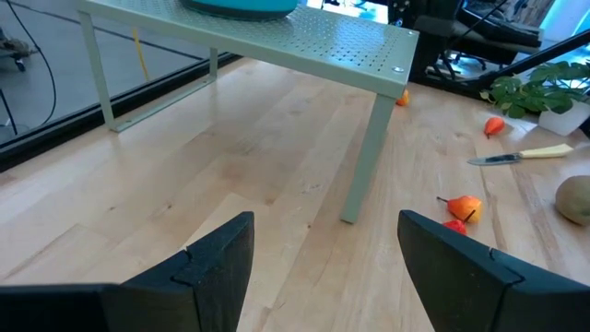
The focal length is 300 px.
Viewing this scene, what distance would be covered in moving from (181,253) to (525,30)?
1187 mm

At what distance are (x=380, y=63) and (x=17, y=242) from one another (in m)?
0.33

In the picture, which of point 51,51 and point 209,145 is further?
point 51,51

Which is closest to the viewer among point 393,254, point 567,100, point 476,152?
point 393,254

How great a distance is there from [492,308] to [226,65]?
61.4 centimetres

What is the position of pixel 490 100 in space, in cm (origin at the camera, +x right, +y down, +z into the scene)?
(42.4, -14.9, 64.7)

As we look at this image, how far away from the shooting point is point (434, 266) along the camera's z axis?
0.08 meters

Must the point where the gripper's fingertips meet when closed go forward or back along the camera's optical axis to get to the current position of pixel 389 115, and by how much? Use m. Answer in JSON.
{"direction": "forward", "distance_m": 0.117}

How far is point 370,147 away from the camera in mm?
248

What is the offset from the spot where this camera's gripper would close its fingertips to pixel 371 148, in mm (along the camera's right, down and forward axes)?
(52, -36, 140)

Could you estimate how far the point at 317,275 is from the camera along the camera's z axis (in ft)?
0.83

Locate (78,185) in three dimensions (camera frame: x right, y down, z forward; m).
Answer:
(-0.217, 0.016, 0.294)

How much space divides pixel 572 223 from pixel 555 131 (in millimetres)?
306

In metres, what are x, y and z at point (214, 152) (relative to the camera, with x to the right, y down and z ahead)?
(-0.102, -0.020, 0.368)

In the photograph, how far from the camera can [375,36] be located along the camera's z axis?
0.32m

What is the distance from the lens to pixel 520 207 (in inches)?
14.54

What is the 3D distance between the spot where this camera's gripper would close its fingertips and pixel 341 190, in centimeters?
24.0

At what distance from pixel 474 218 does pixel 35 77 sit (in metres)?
2.88

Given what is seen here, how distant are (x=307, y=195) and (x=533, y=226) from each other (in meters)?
0.27

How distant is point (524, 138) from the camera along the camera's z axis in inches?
20.89

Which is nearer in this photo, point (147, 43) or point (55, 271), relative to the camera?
point (55, 271)

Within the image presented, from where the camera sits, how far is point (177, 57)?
2.78m

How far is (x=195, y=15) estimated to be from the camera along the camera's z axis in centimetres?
27.9

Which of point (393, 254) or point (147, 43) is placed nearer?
point (393, 254)

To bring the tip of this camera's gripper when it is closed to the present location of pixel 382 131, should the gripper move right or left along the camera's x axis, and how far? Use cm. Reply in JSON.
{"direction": "right", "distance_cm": 5.7}

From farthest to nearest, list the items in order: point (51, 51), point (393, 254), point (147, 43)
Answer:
point (147, 43) → point (51, 51) → point (393, 254)

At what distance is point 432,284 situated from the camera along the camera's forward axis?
8.4 centimetres
